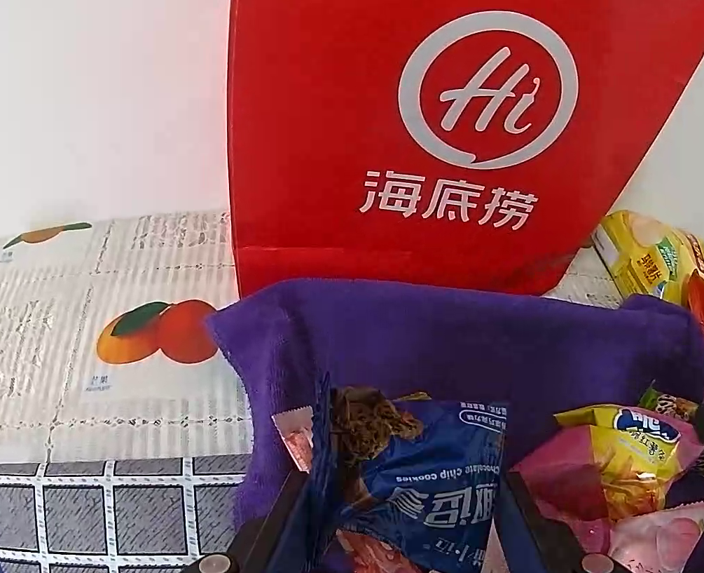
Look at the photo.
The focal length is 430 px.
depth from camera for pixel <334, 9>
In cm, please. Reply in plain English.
About 14.2 cm.
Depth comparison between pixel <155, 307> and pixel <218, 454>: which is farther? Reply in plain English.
That's pixel <155, 307>.
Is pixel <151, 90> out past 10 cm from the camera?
Yes.
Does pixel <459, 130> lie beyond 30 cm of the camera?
No.
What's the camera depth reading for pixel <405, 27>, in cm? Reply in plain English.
14.9 cm or so.
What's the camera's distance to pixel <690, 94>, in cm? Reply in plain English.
About 29.3 cm from the camera.
